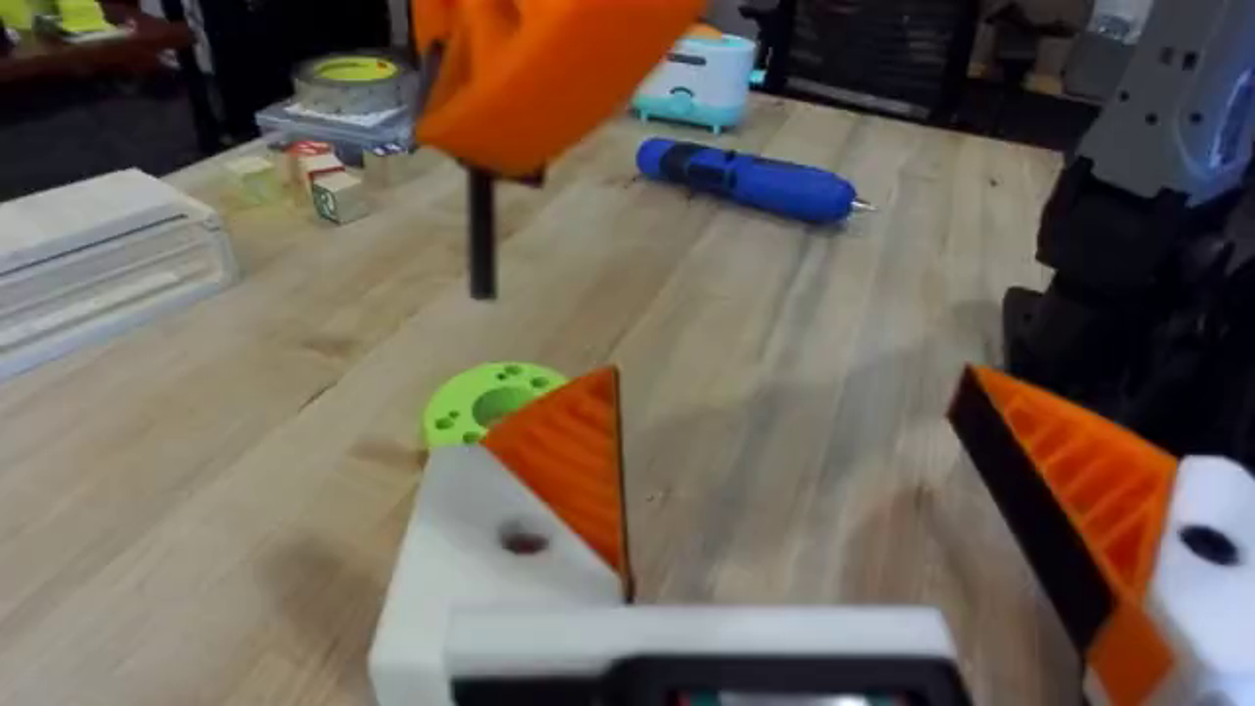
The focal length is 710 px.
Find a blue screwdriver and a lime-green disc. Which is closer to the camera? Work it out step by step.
Blue screwdriver: pixel (791, 189), depth: about 62.6 cm
Lime-green disc: pixel (495, 389), depth: about 40.3 cm
Comparison: 40.3 < 62.6
Answer: lime-green disc
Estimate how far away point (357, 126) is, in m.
0.657
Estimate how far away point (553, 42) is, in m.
0.096
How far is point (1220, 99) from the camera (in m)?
0.331
